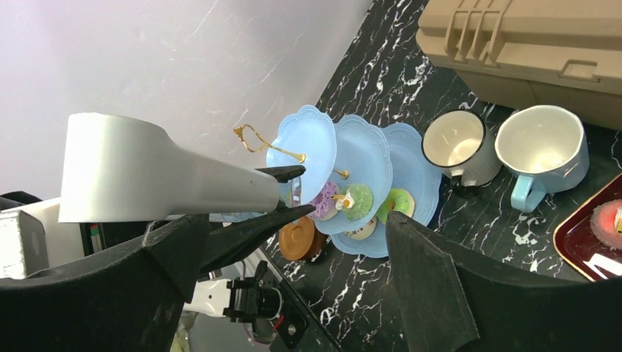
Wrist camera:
To slide the light-blue mug seen at (x=540, y=143) toward the centre of the photo, which side of it should you push on, right or left? Right.
Suppose the planner flips the frame vertically. Which side, right or left, holds the light-blue mug seen at (x=540, y=143)? Right.
